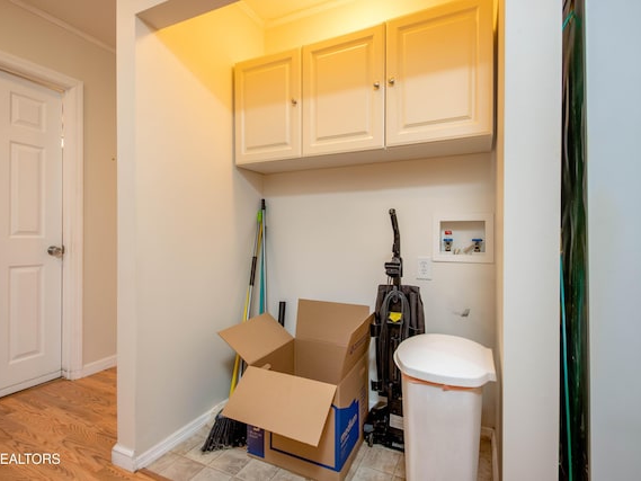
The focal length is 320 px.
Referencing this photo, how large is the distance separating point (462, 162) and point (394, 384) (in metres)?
1.25

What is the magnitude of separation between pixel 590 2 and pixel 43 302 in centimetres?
331

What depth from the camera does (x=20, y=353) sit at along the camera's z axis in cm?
222

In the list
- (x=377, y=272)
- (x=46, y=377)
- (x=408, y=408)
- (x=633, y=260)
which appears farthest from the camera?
(x=46, y=377)

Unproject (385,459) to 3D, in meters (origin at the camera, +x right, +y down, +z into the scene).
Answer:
(0.32, 1.07, 1.57)

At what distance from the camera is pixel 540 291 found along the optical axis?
952 mm

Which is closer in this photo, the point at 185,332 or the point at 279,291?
the point at 185,332

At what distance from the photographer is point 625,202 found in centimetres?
88

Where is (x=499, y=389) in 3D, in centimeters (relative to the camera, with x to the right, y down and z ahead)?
(69, 58, 125)

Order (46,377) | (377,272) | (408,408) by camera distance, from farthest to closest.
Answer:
1. (46,377)
2. (377,272)
3. (408,408)

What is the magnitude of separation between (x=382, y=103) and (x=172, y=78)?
1076 millimetres

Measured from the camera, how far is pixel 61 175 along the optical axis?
94.7 inches

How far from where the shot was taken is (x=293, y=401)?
1356 mm

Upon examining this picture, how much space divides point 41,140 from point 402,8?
102 inches

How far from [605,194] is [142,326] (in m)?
1.80

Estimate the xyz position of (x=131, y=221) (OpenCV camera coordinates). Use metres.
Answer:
(-0.87, -0.09, 1.47)

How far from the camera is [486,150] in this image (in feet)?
5.56

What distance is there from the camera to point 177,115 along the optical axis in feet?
5.47

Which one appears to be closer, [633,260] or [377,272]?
[633,260]

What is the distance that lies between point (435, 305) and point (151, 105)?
1.81 meters

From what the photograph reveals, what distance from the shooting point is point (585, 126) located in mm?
925

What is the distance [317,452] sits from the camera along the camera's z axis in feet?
4.68

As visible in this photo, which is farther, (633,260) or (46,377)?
(46,377)
